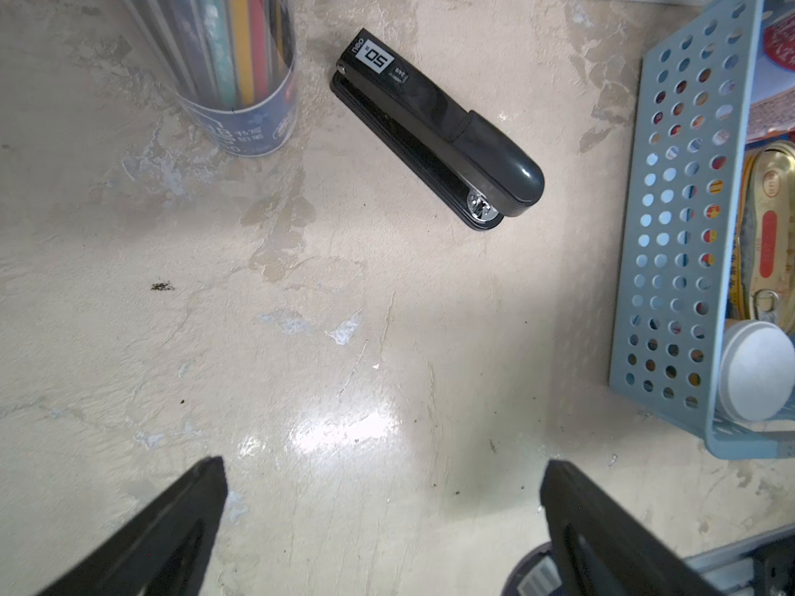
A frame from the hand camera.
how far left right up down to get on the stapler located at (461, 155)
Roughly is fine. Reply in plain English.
Jog 43 mm to the right and 63 mm up.
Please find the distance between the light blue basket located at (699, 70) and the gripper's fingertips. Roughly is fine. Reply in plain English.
It's 319 mm.
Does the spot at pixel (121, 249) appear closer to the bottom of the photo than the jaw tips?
No.
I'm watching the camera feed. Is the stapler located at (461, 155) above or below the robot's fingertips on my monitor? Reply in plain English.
In the image, the stapler located at (461, 155) is above the robot's fingertips.
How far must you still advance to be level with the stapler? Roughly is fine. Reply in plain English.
The stapler: 150 mm.
